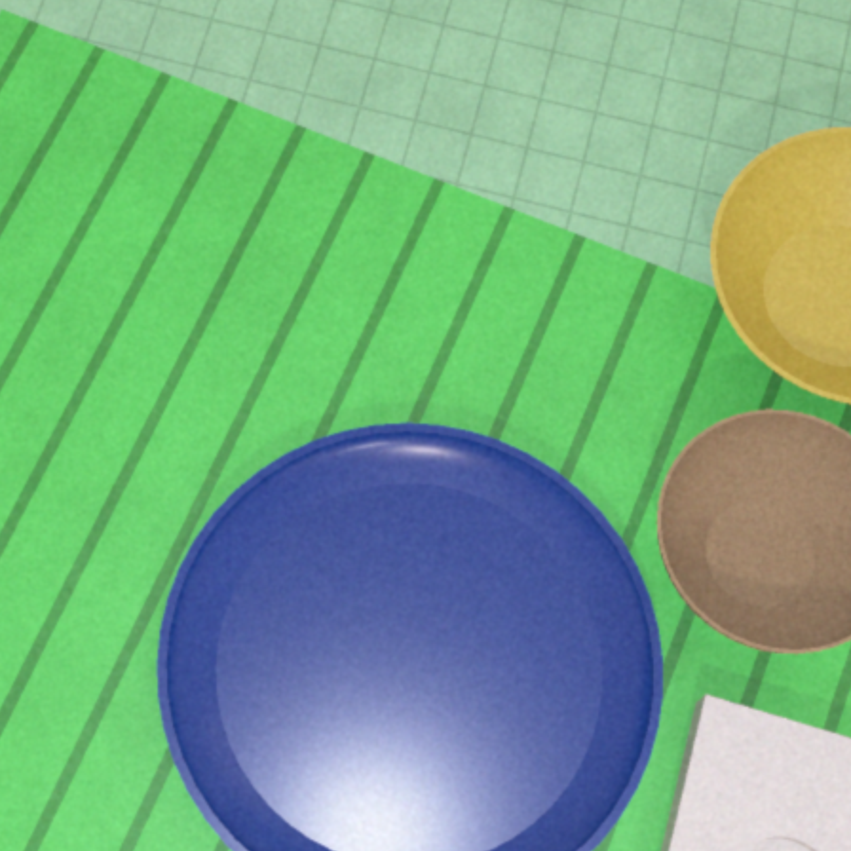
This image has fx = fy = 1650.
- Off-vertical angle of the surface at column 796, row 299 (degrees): 90
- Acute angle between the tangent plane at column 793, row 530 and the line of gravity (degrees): 89
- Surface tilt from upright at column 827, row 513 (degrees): 45
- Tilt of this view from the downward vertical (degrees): 20
